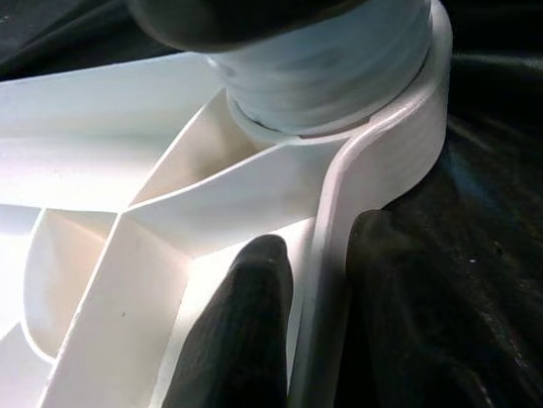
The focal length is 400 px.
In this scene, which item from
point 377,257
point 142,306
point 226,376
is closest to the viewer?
point 226,376

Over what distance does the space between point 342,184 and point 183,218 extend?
0.049 metres

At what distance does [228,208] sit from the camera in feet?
0.352

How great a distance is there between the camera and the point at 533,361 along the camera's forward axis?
76 millimetres

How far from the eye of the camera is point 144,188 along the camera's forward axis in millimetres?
120

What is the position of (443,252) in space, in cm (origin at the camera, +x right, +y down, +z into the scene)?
(3.9, 1.1, 9.2)

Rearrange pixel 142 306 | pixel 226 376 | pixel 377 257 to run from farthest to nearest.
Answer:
pixel 142 306 > pixel 377 257 > pixel 226 376

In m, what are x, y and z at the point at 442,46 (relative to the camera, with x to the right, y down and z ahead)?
(0.042, -0.038, 0.097)

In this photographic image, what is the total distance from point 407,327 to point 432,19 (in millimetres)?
75

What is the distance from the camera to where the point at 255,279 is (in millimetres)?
74

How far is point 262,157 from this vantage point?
89 mm

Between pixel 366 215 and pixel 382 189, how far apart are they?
12 millimetres

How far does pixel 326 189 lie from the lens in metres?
0.090

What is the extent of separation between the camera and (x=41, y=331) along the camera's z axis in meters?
0.116

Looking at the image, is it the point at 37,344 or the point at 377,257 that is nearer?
the point at 377,257

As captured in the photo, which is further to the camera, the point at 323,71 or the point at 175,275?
the point at 175,275

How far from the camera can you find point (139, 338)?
112 millimetres

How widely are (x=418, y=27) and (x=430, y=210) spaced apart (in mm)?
43

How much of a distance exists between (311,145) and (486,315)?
5.1 cm

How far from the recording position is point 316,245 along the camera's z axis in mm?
85

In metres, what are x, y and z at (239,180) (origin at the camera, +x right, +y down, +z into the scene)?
(-0.007, -0.005, 0.096)

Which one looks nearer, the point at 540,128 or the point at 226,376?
the point at 226,376
